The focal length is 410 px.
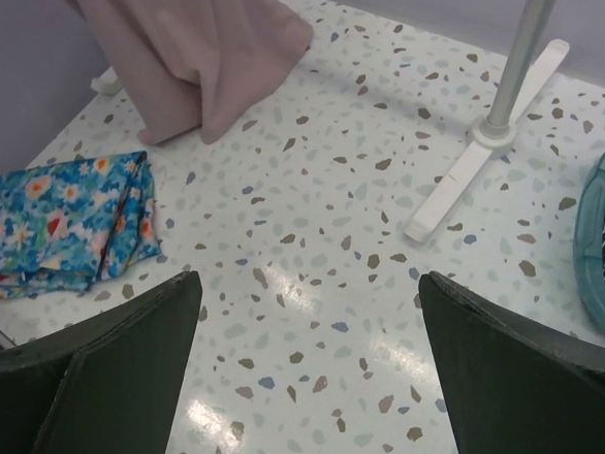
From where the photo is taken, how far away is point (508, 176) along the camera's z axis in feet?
1.68

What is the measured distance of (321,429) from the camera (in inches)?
16.64

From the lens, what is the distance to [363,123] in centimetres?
58.0

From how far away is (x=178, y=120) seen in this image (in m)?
0.58

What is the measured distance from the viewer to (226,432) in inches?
17.13

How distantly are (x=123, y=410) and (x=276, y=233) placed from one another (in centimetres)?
43.7

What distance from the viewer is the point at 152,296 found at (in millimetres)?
113

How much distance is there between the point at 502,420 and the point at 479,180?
0.48 metres

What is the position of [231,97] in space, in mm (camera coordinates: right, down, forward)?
(-107, -196, 619)

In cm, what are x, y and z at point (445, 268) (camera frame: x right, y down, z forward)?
(16.9, 4.9, 47.5)

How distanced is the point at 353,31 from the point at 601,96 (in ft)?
1.22

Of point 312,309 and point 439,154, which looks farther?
point 439,154

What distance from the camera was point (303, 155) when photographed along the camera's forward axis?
0.57 m

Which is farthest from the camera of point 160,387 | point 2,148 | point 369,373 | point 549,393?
point 2,148

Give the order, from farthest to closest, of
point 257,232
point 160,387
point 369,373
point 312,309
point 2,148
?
point 2,148 > point 257,232 > point 312,309 > point 369,373 > point 160,387

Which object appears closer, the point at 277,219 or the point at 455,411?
the point at 455,411

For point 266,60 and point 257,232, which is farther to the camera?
point 266,60

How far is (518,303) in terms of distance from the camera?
1.462ft

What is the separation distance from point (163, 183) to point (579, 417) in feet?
1.93

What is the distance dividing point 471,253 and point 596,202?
136 millimetres

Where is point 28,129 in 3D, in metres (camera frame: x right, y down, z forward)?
(-0.436, -0.155, 0.651)

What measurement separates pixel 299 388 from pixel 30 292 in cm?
38.0

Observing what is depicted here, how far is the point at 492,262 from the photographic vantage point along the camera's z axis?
47.0cm
